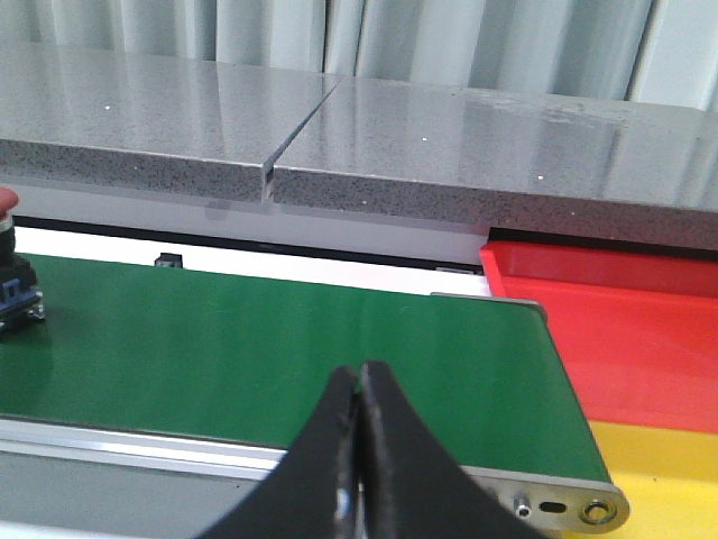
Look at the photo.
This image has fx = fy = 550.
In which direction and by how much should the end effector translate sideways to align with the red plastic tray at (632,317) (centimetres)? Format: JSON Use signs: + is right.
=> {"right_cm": 24.4}
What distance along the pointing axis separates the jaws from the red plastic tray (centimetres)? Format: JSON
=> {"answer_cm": 34.0}
